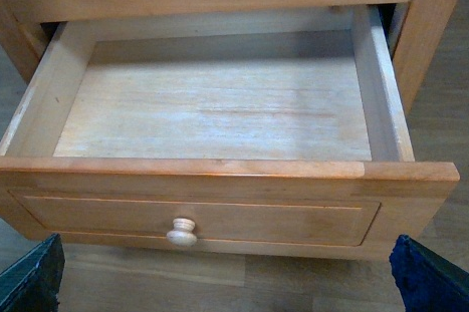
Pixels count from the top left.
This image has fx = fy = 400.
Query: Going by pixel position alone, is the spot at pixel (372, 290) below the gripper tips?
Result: Yes
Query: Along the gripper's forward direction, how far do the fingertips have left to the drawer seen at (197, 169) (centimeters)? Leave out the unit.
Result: 16.4
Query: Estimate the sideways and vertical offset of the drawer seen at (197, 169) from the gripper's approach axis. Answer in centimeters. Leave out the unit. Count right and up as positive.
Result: (-0.1, -8.0)
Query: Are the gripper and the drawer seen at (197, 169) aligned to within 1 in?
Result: No
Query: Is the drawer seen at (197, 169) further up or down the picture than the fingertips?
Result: Up
